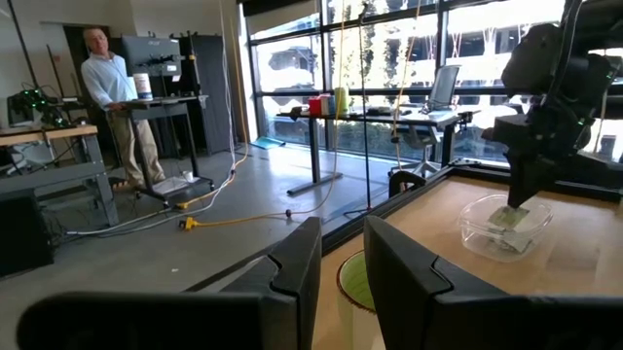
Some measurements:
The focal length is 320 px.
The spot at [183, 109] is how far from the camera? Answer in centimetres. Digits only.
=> 311.3
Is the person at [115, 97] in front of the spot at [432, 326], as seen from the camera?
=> no
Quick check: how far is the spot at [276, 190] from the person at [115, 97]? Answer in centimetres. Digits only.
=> 168.5
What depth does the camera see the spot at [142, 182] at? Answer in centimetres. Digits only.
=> 321.7
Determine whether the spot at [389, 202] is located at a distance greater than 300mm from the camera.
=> yes
